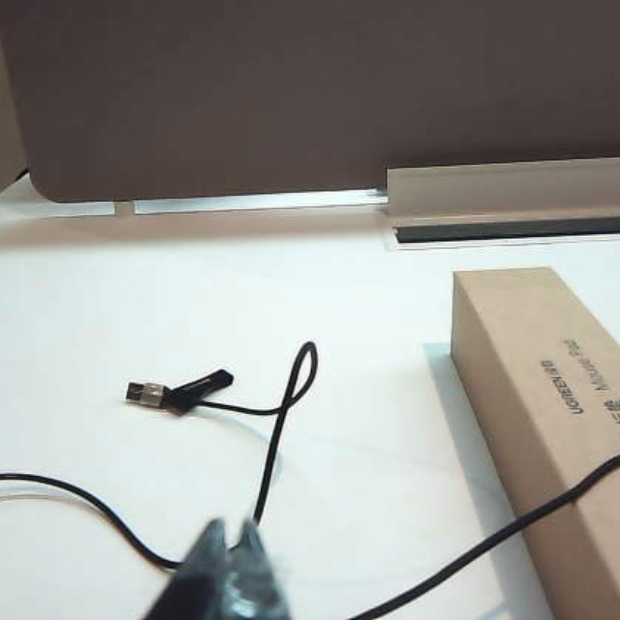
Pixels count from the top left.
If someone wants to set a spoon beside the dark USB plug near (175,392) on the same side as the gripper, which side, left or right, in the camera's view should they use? Right
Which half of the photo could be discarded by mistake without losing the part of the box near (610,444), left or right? Left
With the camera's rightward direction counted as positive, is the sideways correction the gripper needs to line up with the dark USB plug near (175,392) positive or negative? Negative
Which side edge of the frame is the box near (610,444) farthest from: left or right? Left
